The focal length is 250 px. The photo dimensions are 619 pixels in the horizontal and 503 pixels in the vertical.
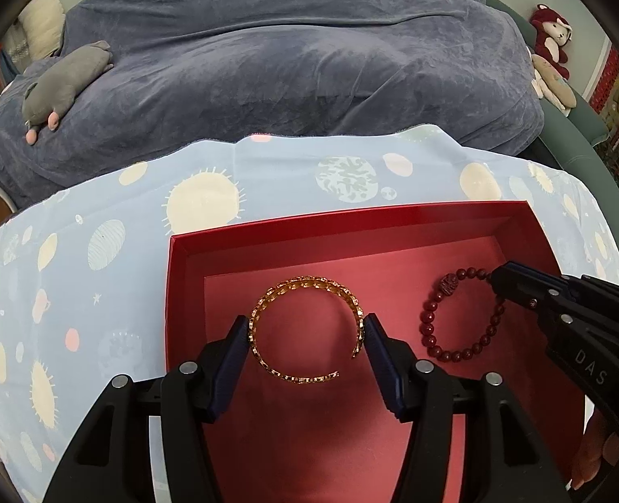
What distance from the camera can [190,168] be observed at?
7.53 inches

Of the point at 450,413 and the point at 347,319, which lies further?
the point at 347,319

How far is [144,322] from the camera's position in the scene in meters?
0.133

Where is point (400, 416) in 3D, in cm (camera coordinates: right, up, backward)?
(2.9, -5.2, -6.2)

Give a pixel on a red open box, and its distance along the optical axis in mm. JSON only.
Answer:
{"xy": [385, 221], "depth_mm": 131}

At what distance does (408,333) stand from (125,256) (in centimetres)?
20.7

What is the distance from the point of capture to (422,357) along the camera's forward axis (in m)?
0.131

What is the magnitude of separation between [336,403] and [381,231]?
10.1cm

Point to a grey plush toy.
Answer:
(65, 83)

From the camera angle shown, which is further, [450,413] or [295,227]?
[295,227]

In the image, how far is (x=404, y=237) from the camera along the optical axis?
0.491ft

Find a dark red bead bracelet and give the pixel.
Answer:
(461,314)

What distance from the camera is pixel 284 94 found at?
50.7 centimetres

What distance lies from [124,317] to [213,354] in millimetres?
103

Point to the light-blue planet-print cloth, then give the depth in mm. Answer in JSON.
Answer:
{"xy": [203, 184], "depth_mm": 184}

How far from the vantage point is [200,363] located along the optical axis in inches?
3.09

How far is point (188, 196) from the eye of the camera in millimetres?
179

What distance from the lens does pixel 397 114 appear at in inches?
23.32

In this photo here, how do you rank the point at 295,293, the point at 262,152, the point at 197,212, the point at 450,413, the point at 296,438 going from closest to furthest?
the point at 450,413
the point at 296,438
the point at 295,293
the point at 197,212
the point at 262,152

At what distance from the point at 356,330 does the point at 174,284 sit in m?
0.102

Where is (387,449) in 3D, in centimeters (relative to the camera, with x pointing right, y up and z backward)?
(4.6, -11.4, -10.5)

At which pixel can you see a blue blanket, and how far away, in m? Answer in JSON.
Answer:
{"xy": [284, 71], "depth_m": 0.471}

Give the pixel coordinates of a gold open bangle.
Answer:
(304, 330)
